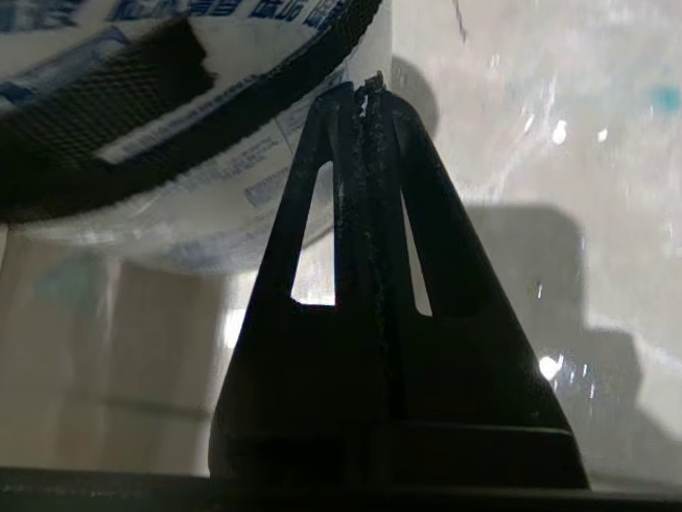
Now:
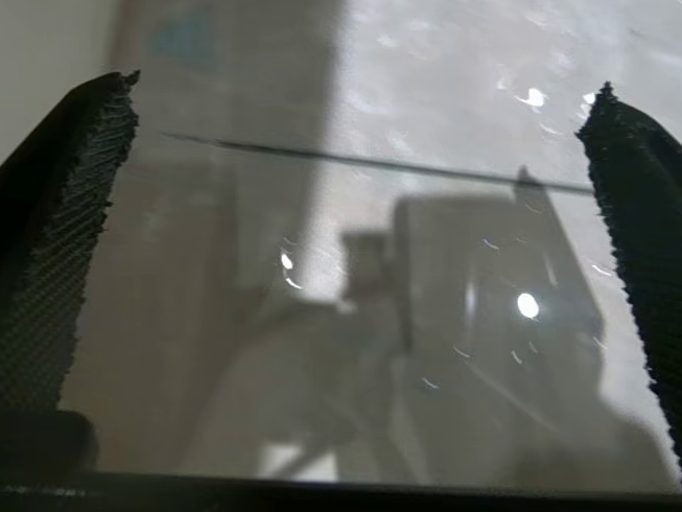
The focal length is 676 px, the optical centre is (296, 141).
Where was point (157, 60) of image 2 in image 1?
[38, 308]
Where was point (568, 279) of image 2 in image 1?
out of view
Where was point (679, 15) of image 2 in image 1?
[585, 259]
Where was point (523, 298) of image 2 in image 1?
out of view
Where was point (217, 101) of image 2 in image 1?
[101, 353]
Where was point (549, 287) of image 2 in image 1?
out of view
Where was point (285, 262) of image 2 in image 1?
out of view
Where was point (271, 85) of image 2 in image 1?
[156, 335]
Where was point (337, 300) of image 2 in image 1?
out of view
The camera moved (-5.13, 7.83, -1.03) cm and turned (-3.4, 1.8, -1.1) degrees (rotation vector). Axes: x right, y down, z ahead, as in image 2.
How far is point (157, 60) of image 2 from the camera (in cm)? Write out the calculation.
In image 1: (38, 308)
Lens distortion: small
With the camera's turn undone = (38, 308) rotated by (3.4, -1.8, 1.1) degrees = (14, 263)
Disparity in y = 263 - 60 = 203 px
Pixels from centre = 263 - 141 = 122 px
Depth = (focal length * move down - pixels from centre * move ahead) / disparity = (676 * 7.83 - 122 * (-1.03)) / 203 = (5293.08 - (-125.66)) / 203 = 5418.74 / 203 = 26.7 cm
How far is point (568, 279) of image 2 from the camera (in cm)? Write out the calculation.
In image 1: out of view, so can't triangulate
Estimated depth: about 24.0 cm
